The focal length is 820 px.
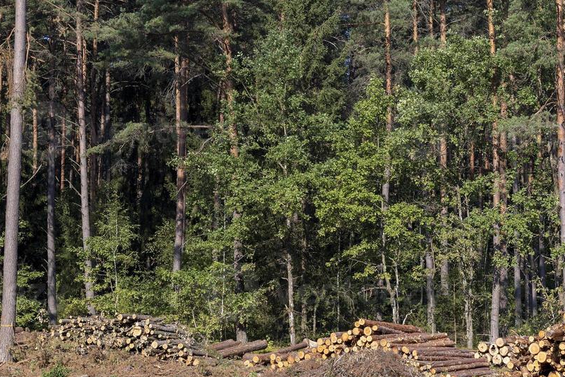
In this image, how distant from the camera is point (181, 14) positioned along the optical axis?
27.0 metres

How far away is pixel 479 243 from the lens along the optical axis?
2509 centimetres

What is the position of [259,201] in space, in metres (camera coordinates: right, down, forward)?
(-0.71, 0.40, 25.26)

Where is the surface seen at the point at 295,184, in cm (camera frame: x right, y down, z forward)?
(40, -12, 2505)

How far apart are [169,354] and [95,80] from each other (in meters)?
19.1

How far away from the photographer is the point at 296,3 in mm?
27908

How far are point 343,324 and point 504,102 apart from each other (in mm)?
9282

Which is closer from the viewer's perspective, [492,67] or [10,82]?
[10,82]

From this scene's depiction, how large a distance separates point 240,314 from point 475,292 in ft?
31.6

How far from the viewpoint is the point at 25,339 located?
19964 mm

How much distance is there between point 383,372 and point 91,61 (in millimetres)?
19019

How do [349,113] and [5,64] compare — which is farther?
[349,113]

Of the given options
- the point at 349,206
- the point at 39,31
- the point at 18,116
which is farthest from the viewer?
the point at 39,31

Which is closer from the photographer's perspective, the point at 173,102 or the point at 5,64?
the point at 5,64

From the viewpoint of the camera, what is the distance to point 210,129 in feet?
90.8

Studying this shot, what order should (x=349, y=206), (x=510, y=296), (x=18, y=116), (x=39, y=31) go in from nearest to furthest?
(x=18, y=116)
(x=349, y=206)
(x=39, y=31)
(x=510, y=296)

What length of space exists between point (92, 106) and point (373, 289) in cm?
1551

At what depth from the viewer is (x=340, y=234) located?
1087 inches

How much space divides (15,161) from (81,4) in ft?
41.6

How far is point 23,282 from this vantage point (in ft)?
90.3

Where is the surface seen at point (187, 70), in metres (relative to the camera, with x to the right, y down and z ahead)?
(-3.46, -4.29, 29.58)

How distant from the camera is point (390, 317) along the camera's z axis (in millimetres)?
30614

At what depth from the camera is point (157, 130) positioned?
96.5ft
